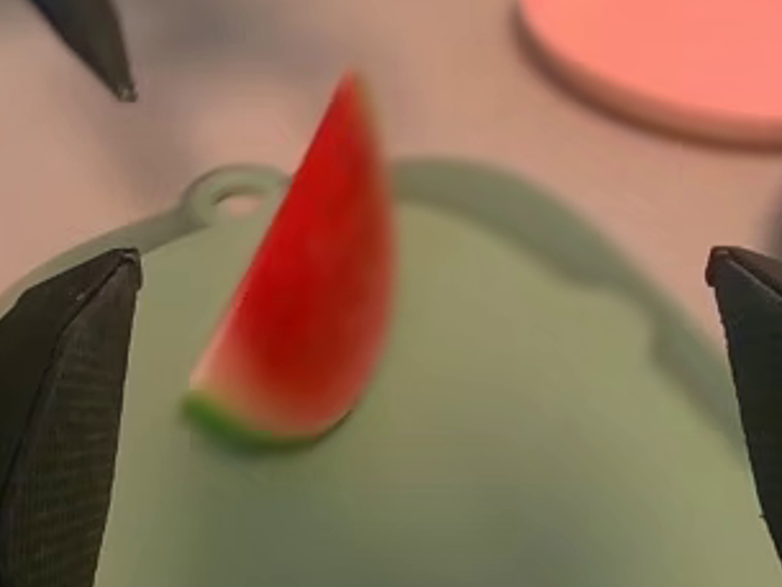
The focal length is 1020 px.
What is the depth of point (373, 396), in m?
0.29
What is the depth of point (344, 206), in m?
0.28
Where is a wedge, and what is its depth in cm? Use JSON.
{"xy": [303, 283], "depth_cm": 26.6}
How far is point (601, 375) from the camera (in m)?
0.29
